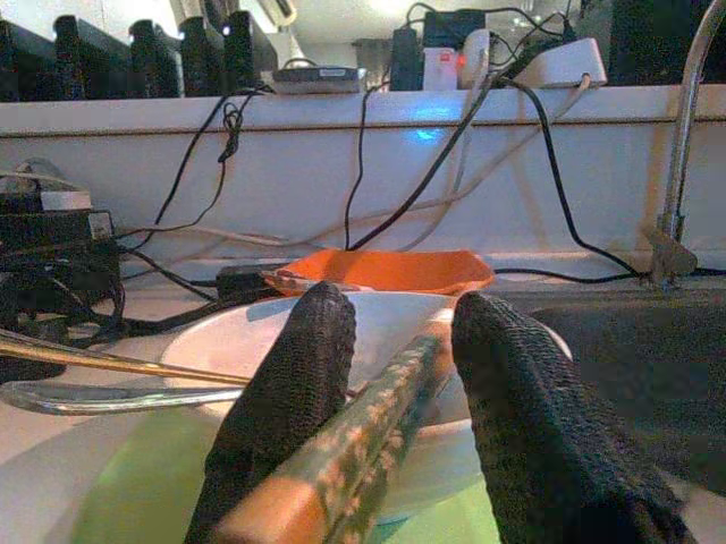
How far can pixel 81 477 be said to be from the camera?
0.22 m

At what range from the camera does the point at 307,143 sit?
54.5 centimetres

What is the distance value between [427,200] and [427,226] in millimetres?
33

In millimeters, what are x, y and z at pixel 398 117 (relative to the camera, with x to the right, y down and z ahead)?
(35, -179, 528)

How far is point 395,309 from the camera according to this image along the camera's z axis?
0.27m

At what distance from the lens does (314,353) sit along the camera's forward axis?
7.3cm

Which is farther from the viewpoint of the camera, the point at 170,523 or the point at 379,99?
the point at 379,99

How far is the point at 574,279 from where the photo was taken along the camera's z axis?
0.56 m

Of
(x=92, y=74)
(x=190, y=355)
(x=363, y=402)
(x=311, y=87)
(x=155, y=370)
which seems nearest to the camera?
(x=363, y=402)

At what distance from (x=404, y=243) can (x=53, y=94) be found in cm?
50.4

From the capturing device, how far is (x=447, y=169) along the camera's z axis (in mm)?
541

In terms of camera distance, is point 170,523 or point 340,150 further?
point 340,150

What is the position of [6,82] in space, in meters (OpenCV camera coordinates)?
(-0.468, -0.247, 0.588)

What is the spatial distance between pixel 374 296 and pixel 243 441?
0.21 m

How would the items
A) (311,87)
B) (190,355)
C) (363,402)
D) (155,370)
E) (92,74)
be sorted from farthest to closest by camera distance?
(92,74) > (311,87) > (190,355) > (155,370) > (363,402)

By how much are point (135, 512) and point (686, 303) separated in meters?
0.55

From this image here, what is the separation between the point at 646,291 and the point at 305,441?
1.897 ft

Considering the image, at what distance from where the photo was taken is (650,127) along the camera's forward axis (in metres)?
0.53

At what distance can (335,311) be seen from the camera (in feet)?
0.29

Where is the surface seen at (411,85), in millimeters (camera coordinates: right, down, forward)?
(55, -241, 589)

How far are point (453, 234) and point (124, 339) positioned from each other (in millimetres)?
378

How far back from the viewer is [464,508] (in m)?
0.18

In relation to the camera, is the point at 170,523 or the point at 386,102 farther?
the point at 386,102
